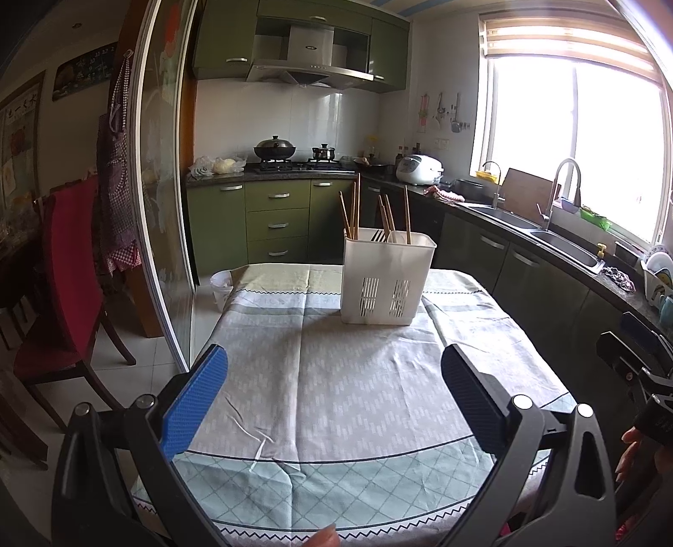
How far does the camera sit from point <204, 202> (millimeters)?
1530 millimeters

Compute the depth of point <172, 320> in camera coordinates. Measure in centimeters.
93.5 centimeters

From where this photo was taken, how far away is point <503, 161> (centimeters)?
142.4 centimeters

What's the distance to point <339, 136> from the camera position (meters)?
2.225 meters

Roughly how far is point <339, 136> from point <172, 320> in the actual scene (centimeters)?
210.9 centimeters

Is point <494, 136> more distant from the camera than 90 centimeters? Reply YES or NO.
YES

